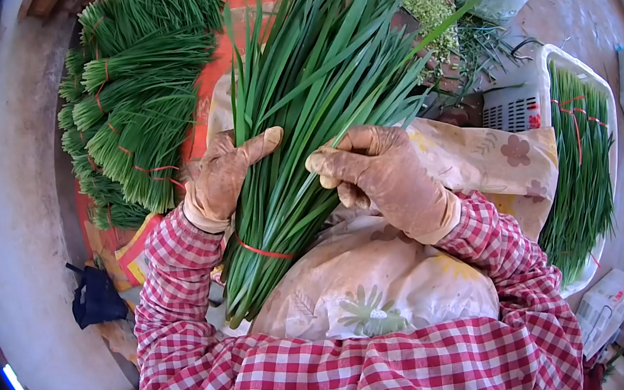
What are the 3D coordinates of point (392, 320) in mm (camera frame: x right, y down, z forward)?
(62, 102, 169)

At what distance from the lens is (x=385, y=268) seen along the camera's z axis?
20.7cm

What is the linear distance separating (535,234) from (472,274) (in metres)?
0.297

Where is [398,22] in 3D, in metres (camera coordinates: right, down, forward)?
(0.212, -0.430, 0.469)

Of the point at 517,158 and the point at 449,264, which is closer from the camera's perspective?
the point at 449,264

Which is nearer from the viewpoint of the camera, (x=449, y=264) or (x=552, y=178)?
(x=449, y=264)

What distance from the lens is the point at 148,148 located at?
2.219 feet

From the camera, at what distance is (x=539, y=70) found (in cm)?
30.2

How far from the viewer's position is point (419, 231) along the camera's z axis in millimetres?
194

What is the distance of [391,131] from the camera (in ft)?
0.631

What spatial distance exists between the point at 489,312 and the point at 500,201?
0.264 meters

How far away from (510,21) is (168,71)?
4.270 ft

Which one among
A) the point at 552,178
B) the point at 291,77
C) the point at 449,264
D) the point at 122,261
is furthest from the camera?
the point at 122,261

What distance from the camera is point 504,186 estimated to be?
31.6cm

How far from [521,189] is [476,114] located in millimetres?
463

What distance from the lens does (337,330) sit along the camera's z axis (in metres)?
0.179

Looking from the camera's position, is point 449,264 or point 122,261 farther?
point 122,261

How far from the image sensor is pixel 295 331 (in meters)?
0.193

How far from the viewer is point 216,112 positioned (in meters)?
0.295

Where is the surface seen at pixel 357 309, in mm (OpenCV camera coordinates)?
(34, 89, 173)

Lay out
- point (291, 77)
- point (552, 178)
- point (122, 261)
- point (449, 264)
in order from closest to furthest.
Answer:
point (449, 264)
point (291, 77)
point (552, 178)
point (122, 261)

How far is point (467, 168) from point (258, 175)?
0.351 m

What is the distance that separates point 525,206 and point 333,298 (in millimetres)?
385
